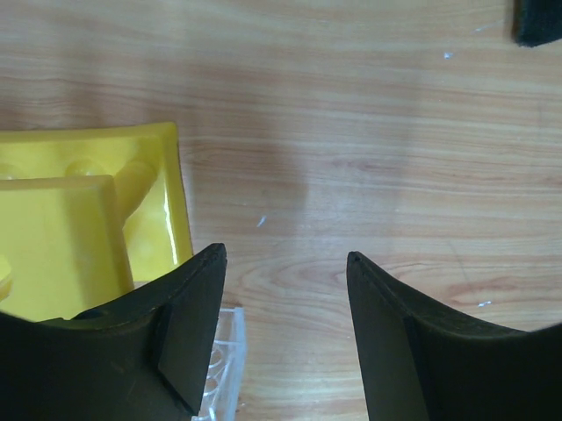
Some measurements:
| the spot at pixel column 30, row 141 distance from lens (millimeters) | 147 |
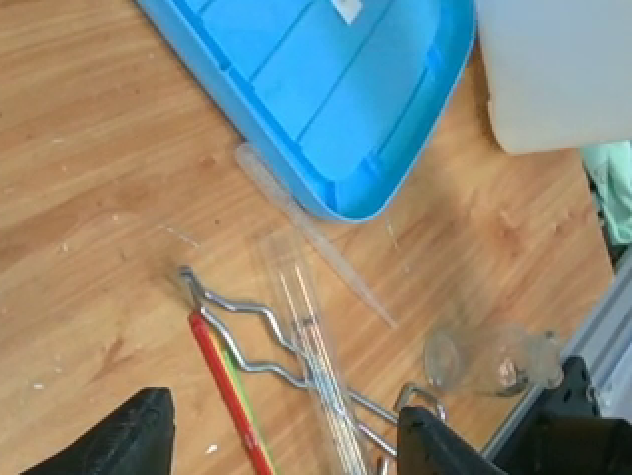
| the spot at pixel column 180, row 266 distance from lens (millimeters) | 370 |
